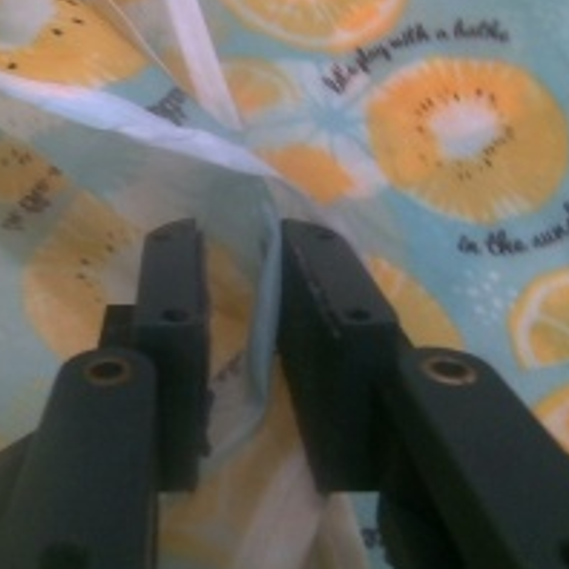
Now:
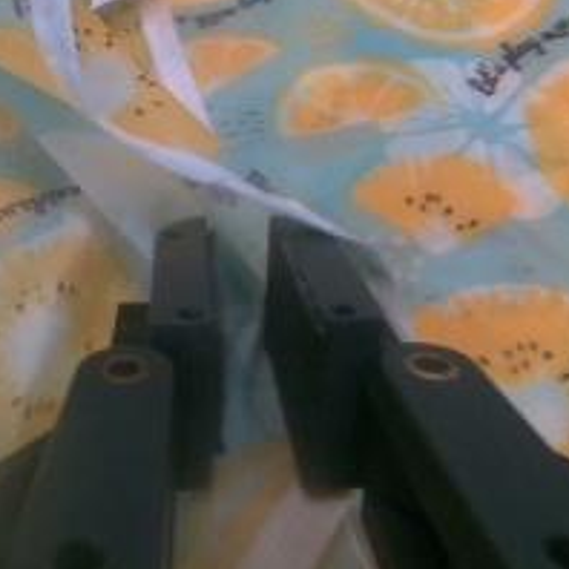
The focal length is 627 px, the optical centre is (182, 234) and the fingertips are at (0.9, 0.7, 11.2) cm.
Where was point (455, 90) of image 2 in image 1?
[310, 88]
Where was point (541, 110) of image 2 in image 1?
[381, 107]
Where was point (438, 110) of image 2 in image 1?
[293, 105]
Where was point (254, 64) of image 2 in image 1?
[141, 64]
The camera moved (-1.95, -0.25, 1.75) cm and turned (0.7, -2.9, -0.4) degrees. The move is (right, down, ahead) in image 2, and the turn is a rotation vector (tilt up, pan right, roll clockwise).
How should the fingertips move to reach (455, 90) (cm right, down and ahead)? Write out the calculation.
In image 1: (310, 88)
Lens distortion: small
Corrected for the turn = (310, 88) rotated by (-0.7, 2.9, 0.4) degrees = (344, 95)
Parallax in x = 344 - 455 = -111 px
Pixels from centre = 344 - 182 = 162 px
Depth = (focal length × move right - pixels from centre × move ahead) / parallax = (627 × (-1.95) - 162 × 1.75) / (-111) = (-1222.65 - 283.5) / (-111) = -1506.15 / (-111) = 13.6 cm
Right of the camera = (x - centre x) × depth / focal length = (455 - 182) × 13.6 / 627 = 5.9 cm
Down from the camera = (y - centre y) × depth / focal length = (90 - 234) × 13.6 / 627 = -3.1 cm
Offset = (right, down, depth) - fingertips = (5.9, -3.1, 13.6) - (0.9, 0.7, 11.2) = (5.0, -3.8, 2.4) cm
If I closed now, would that point be between the fingertips? no
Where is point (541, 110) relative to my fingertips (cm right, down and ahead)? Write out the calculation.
In image 1: (381, 107)
Lens distortion: small
Corrected for the turn = (381, 107) rotated by (-0.7, 2.9, 0.4) degrees = (417, 114)
Parallax in x = 417 - 541 = -124 px
Pixels from centre = 417 - 182 = 235 px
Depth = (focal length × move right - pixels from centre × move ahead) / parallax = (627 × (-1.95) - 235 × 1.75) / (-124) = (-1222.65 - 411.25) / (-124) = -1633.9 / (-124) = 13.2 cm
Right of the camera = (x - centre x) × depth / focal length = (541 - 182) × 13.2 / 627 = 7.6 cm
Down from the camera = (y - centre y) × depth / focal length = (110 - 234) × 13.2 / 627 = -2.6 cm
Offset = (right, down, depth) - fingertips = (7.6, -2.6, 13.2) - (0.9, 0.7, 11.2) = (6.7, -3.3, 2.0) cm
If I closed now, would that point be between the fingertips? no
